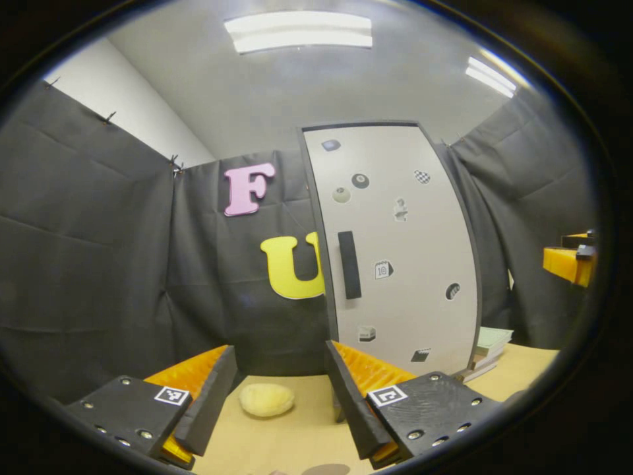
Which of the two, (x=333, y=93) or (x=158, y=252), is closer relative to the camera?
(x=158, y=252)

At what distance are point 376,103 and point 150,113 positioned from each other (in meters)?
2.14

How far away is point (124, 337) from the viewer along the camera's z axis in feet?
1.40

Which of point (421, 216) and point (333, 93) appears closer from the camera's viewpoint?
point (421, 216)

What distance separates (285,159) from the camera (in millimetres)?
1097

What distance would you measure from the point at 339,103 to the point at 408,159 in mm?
1850

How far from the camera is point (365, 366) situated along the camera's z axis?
4.01 inches

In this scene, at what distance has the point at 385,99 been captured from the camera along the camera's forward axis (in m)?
1.62

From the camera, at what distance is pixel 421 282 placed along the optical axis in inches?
15.78

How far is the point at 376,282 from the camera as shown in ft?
1.29

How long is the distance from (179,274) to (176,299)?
0.13 m

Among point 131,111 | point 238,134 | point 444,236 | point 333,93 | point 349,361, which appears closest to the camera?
point 349,361

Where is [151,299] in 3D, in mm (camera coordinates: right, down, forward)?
(-675, 304, 634)

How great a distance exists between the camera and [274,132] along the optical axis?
2.12 m

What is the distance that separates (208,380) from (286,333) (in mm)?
764

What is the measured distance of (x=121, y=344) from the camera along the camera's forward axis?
1.308ft

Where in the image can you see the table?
(295,435)

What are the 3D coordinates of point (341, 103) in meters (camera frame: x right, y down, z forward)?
(0.339, -1.569, 1.753)
